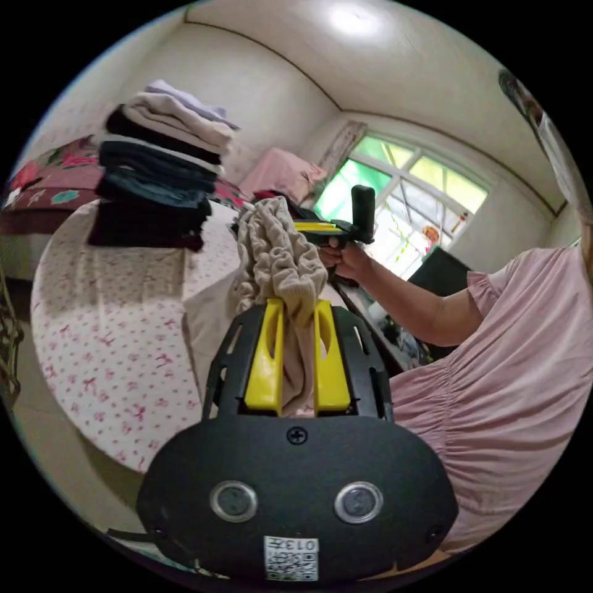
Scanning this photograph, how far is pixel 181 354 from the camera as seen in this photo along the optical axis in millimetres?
313

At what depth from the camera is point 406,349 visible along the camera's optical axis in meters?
1.048

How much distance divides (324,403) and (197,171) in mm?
600

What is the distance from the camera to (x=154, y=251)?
42.8 centimetres

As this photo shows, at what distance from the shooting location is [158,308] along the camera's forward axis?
338mm

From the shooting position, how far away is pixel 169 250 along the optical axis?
0.473 meters

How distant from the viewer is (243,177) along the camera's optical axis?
170.5cm

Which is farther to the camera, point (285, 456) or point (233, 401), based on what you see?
point (233, 401)

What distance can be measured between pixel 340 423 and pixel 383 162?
2.362 m

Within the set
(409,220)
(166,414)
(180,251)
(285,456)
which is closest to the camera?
(285,456)

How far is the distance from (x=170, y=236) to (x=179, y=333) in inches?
14.07

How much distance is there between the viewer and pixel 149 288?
350 mm

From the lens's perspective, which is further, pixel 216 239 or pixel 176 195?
pixel 216 239

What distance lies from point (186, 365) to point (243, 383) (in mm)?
330

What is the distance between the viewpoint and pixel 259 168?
1627 mm

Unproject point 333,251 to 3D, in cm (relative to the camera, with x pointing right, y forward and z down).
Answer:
(6.0, 29.1, -8.7)

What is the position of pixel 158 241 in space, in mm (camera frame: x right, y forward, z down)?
(-457, 438, -198)

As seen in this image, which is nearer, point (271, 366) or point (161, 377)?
point (271, 366)

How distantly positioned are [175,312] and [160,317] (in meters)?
0.042

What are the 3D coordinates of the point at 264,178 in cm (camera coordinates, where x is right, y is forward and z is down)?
(-38.9, 165.8, -138.8)

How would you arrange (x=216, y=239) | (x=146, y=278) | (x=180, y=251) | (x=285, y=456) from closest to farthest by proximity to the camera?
(x=285, y=456) → (x=146, y=278) → (x=180, y=251) → (x=216, y=239)

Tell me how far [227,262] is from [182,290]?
0.822 ft

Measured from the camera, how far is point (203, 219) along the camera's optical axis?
0.528 m
